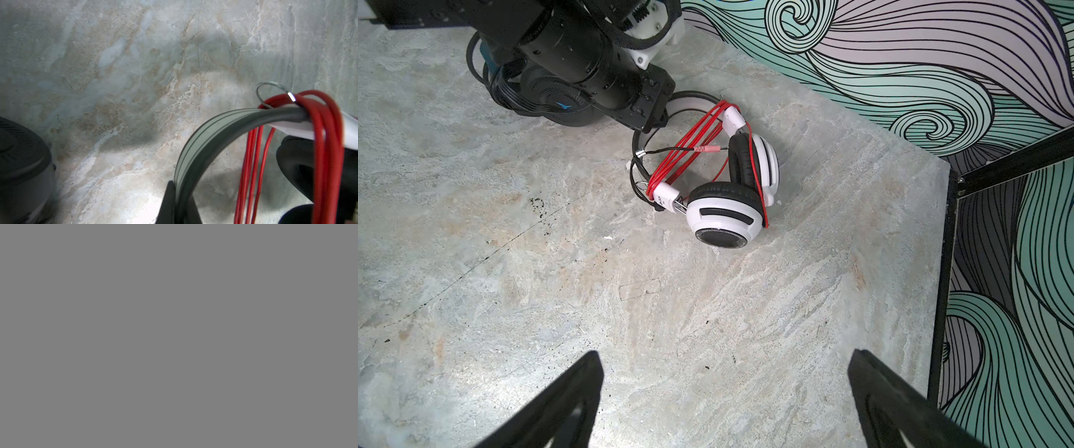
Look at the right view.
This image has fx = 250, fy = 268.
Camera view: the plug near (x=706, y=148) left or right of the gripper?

left

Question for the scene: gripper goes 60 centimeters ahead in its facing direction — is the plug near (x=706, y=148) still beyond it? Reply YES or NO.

NO

